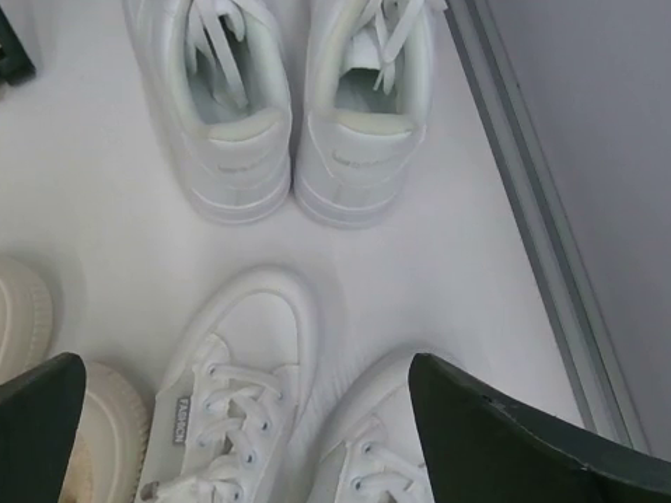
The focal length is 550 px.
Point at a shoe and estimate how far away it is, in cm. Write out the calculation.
Position in the image: (236, 388)
Opposite edges: (151, 434), (282, 460)
Span in pixels = √((282 − 151)² + (460 − 434)²) = 134 px
Actual span ≈ 7.6 cm
Depth = focal length × actual span / span in pixels = 550 × 7.6 / 134 = 31.2 cm
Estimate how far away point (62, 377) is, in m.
0.130
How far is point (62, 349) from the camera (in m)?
0.364
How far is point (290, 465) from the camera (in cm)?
34.6
